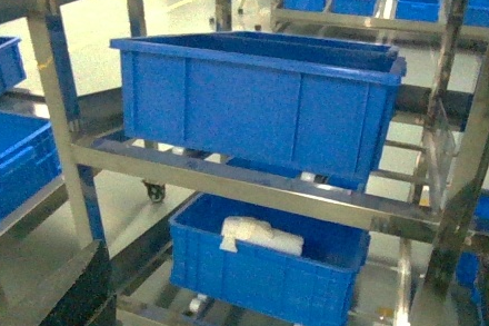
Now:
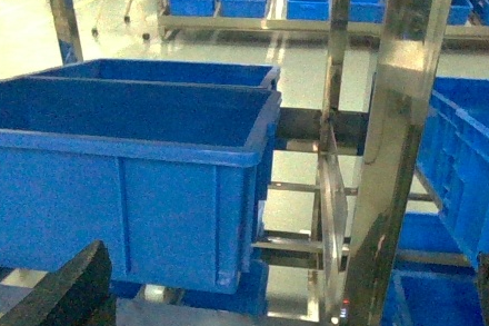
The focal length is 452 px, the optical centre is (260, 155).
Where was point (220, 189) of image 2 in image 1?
[369, 102]
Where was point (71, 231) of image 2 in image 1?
[256, 127]
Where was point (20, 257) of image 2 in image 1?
[219, 144]
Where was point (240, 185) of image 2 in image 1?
[383, 99]
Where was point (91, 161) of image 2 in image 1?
[282, 76]
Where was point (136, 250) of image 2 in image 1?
[300, 145]
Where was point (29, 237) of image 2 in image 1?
[225, 130]
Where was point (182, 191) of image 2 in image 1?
[342, 102]
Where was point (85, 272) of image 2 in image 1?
on the gripper
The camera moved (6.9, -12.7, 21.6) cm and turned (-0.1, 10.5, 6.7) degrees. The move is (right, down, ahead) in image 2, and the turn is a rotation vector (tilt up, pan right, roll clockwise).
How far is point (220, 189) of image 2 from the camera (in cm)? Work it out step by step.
In image 1: (369, 102)
Lens distortion: small
With the camera's turn undone = (369, 102) rotated by (0.1, -10.5, -6.7) degrees = (278, 95)
Shift in y = 95 - 189 = -94 px
Pixels from centre = 95 - 155 = -60 px
Depth = (focal length · move down - pixels from centre · move ahead) / shift = (452 · (-12.7) - (-60) · 21.6) / (-94) = (-5740.4 - (-1296)) / (-94) = -4444.4 / (-94) = 47.3 cm
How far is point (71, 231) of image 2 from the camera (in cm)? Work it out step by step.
In image 1: (256, 127)
Lens distortion: small
With the camera's turn undone = (256, 127) rotated by (0.1, -10.5, -6.7) degrees = (169, 131)
Shift in y = 131 - 231 = -100 px
Pixels from centre = 131 - 155 = -24 px
Depth = (focal length · move down - pixels from centre · move ahead) / shift = (452 · (-12.7) - (-24) · 21.6) / (-100) = (-5740.4 - (-518.4)) / (-100) = -5222 / (-100) = 52.2 cm
